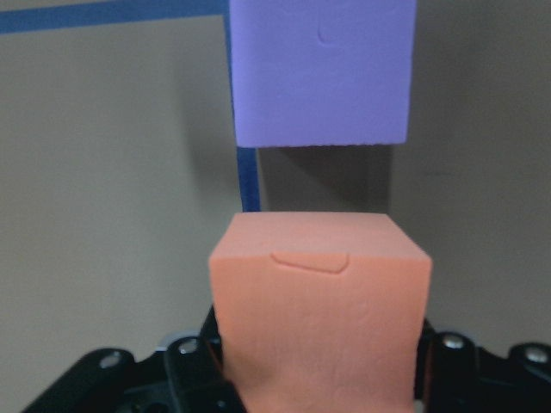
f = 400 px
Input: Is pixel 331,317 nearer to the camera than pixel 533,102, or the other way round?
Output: Pixel 331,317, it seems.
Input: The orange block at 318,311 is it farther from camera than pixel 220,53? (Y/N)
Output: N
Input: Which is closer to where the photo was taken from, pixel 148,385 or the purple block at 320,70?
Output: Closer: pixel 148,385
